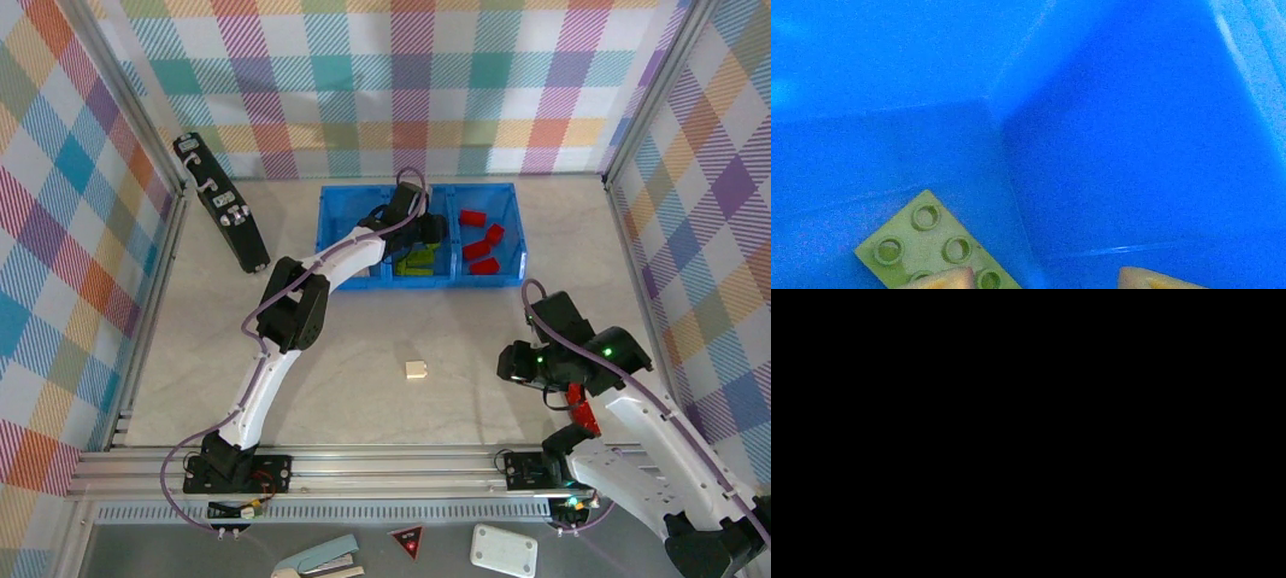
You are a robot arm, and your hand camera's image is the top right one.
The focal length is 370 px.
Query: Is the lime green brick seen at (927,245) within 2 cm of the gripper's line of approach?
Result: Nope
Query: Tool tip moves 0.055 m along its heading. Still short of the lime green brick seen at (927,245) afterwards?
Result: Nope
